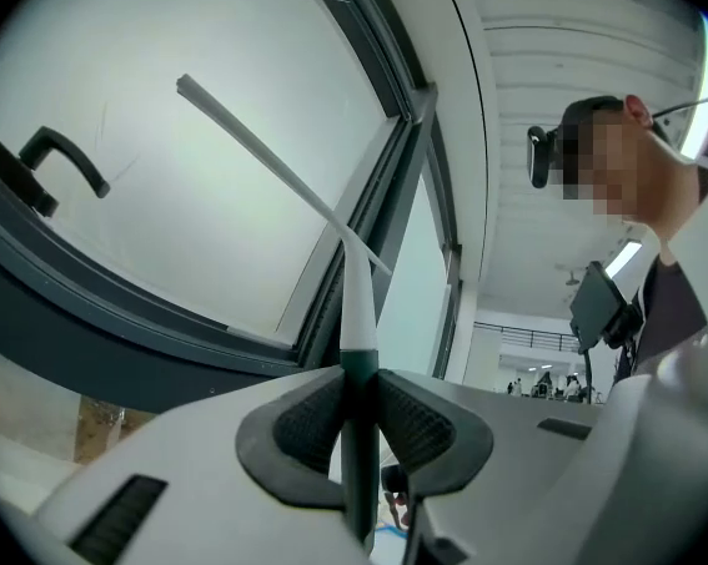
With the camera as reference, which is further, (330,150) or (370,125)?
(370,125)

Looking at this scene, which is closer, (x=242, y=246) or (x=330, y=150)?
(x=242, y=246)

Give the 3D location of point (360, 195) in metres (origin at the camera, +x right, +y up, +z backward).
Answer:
(0.012, 0.177, -0.358)

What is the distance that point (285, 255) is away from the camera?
0.995 feet

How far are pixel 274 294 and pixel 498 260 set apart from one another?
2907mm

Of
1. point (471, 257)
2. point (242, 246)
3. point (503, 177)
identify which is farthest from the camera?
point (471, 257)

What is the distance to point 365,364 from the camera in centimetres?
9.9

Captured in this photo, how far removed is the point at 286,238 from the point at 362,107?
1.476 ft

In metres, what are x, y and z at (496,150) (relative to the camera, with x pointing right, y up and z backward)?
(1.061, 0.992, -1.016)

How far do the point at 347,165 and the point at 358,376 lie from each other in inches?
17.25

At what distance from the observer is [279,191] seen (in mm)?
284

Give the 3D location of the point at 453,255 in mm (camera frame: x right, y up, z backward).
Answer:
(1168, 320, -2028)

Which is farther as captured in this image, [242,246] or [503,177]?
[503,177]

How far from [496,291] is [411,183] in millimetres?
3438

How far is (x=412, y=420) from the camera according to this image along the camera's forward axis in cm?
7.1

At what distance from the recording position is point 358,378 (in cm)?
9.7

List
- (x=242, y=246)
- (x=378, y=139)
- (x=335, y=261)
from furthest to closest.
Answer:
(x=378, y=139) → (x=335, y=261) → (x=242, y=246)

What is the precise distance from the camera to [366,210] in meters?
0.339

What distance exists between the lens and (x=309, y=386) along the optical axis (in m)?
0.080

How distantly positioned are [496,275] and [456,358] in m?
1.451

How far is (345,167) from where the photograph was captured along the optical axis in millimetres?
386

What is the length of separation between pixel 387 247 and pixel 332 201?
0.148m

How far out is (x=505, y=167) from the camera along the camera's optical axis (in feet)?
4.009
